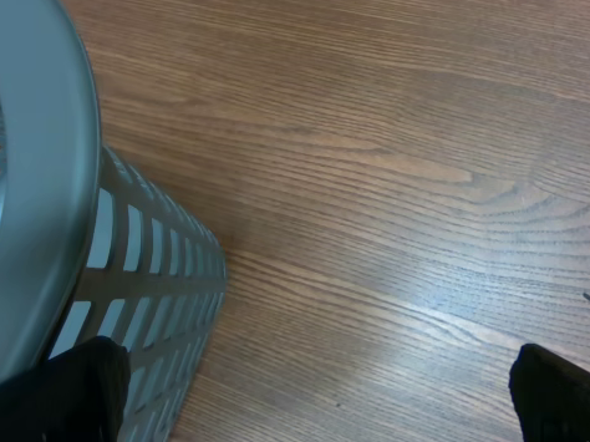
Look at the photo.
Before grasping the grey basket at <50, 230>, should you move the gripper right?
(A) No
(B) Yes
A
